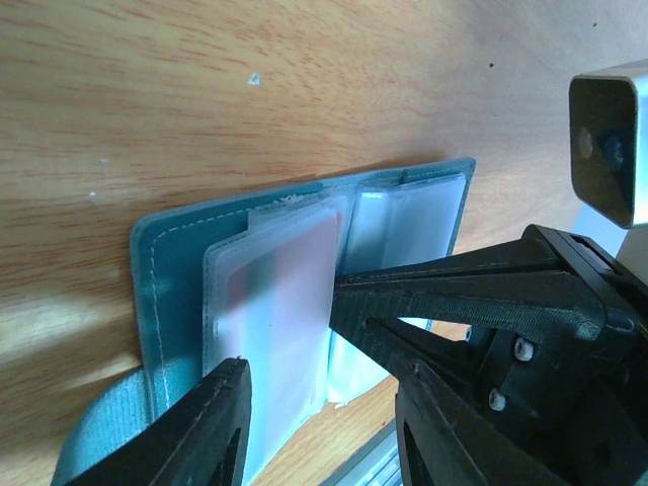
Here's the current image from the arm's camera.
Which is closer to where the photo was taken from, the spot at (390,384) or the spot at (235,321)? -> the spot at (235,321)
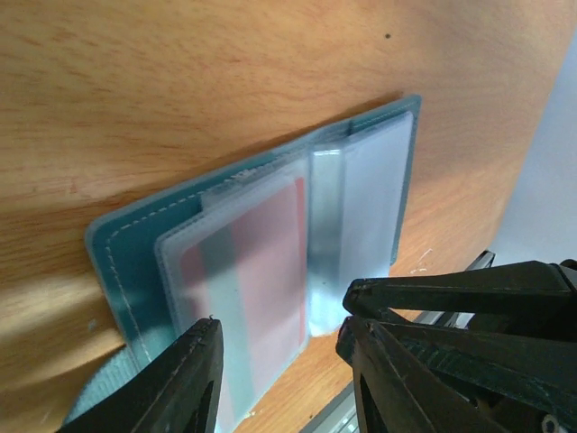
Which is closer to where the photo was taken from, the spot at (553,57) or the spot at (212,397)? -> the spot at (212,397)
